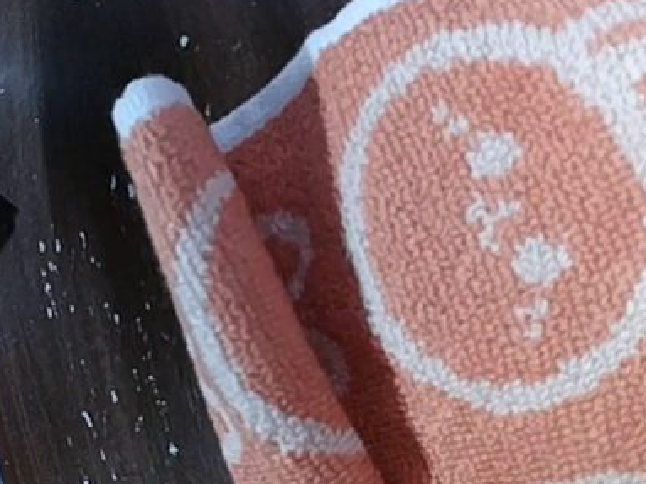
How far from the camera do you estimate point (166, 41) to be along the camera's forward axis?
138mm

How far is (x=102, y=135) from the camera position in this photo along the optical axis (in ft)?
0.52

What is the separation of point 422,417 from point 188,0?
0.11 m

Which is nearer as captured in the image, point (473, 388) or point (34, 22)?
point (473, 388)

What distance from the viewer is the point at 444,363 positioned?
0.249ft

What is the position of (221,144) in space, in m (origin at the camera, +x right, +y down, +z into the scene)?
(-0.018, -0.018, 0.102)

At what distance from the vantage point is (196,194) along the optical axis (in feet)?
0.28

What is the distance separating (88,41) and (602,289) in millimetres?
164

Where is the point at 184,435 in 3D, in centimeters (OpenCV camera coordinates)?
(-3.4, 4.8, 13.3)

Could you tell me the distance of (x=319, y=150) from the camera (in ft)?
0.29

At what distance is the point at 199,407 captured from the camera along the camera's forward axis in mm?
129

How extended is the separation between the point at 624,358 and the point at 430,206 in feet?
0.11

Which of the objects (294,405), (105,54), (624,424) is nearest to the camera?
(624,424)

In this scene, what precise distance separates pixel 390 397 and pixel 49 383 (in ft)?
0.49

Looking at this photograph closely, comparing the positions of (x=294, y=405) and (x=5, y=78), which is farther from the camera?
(x=5, y=78)

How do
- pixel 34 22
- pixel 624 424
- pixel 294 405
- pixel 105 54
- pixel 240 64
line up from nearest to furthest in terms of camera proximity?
pixel 624 424
pixel 294 405
pixel 240 64
pixel 105 54
pixel 34 22

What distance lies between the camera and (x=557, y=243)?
6.7 cm

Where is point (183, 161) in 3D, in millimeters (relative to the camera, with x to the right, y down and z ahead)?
(-22, -13, 86)

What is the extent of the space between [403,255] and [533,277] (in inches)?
0.73

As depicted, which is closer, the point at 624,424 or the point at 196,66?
the point at 624,424

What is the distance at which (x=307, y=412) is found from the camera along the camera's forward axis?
8.2 centimetres

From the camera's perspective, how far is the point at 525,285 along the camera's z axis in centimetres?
6.9
